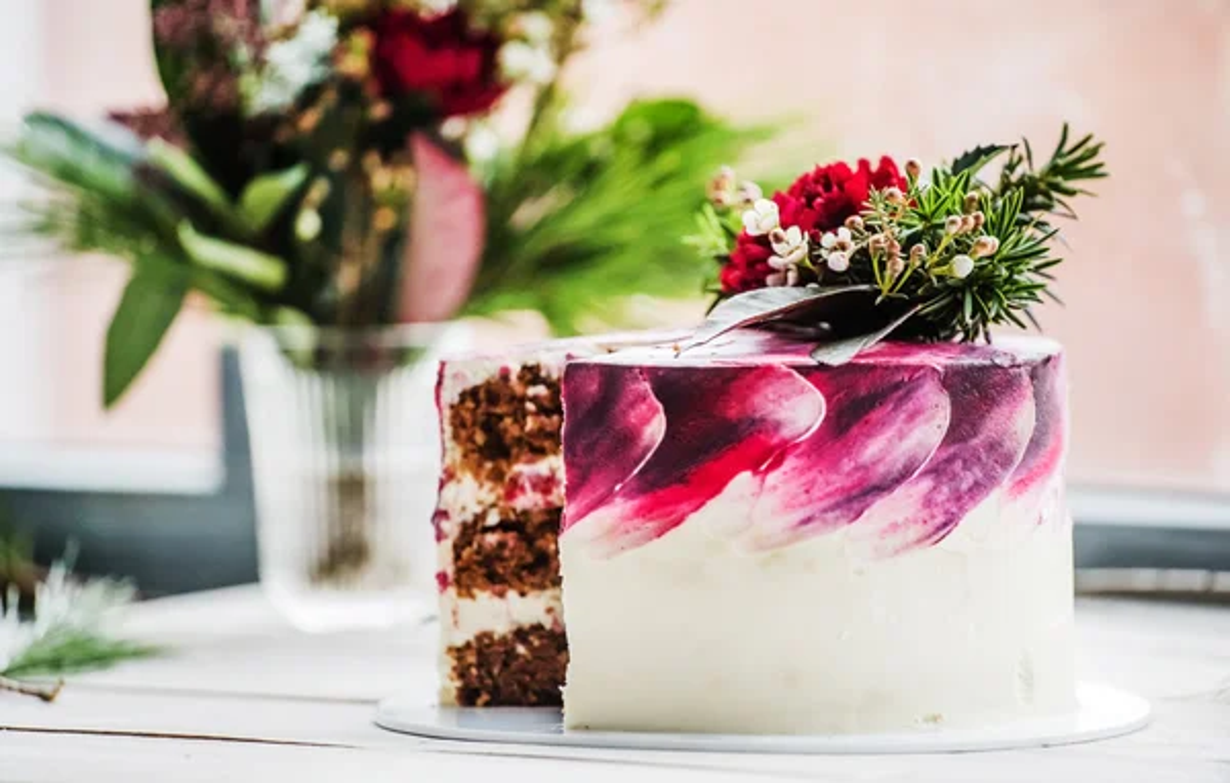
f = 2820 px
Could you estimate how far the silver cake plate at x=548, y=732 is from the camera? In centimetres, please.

85.1 centimetres

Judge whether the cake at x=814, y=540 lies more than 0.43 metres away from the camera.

Yes

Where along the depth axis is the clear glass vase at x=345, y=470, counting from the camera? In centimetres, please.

110.5 centimetres

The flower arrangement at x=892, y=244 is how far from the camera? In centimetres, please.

83.0 centimetres

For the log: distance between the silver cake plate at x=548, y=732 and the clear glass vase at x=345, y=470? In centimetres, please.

27.8 centimetres

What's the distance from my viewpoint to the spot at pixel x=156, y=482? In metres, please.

1.422 metres

